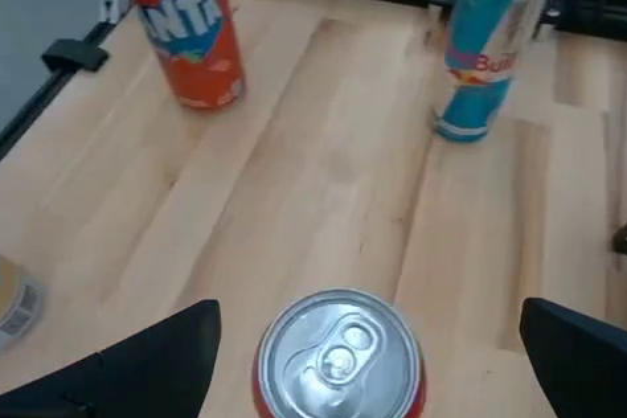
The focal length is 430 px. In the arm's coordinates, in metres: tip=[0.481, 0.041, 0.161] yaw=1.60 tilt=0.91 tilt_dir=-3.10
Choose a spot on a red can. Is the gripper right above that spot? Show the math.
Red can: at (339, 381)
Going straight down, the gripper lands at: (368, 360)
Gap right in the picture ≈ -0.010 m
Gap up in the picture ≈ -0.008 m
Picture right, in the arm's axes = (cos(yaw), sin(yaw)) = (cos(1.60), sin(1.60)) = (-0.029, 1.000)
Picture up, in the arm's axes = (-sin(yaw), cos(yaw)) = (-1.000, -0.029)
Move = gap right * picture right + gap up * picture up = -0.010 * (-0.029, 1.000) + (-0.008) * (-1.000, -0.029) = (0.008, -0.010) m
Target = tip + move = (0.481, 0.041) + (0.008, -0.010) = (0.489, 0.031) m
Length of the move = sqrt(0.008^2 + (-0.010)^2) = 0.013 m
Lined up (within 0.02 m)? 0.013 < 0.02, so yes
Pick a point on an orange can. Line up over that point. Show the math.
Orange can: at (193, 53)
Going straight down, the gripper lands at: (368, 360)
Gap right in the picture ≈ -0.119 m
Gap up in the picture ≈ 0.241 m
Picture right, in the arm's axes = (cos(yaw), sin(yaw)) = (cos(1.60), sin(1.60)) = (-0.029, 1.000)
Picture up, in the arm's axes = (-sin(yaw), cos(yaw)) = (-1.000, -0.029)
Move = gap right * picture right + gap up * picture up = -0.119 * (-0.029, 1.000) + 0.241 * (-1.000, -0.029) = (-0.238, -0.126) m
Target = tip + move = (0.481, 0.041) + (-0.238, -0.126) = (0.243, -0.085) m
Length of the move = sqrt((-0.238)^2 + (-0.126)^2) = 0.269 m
Lined up to begin with (within 0.02 m)? 0.269 >= 0.02, so no
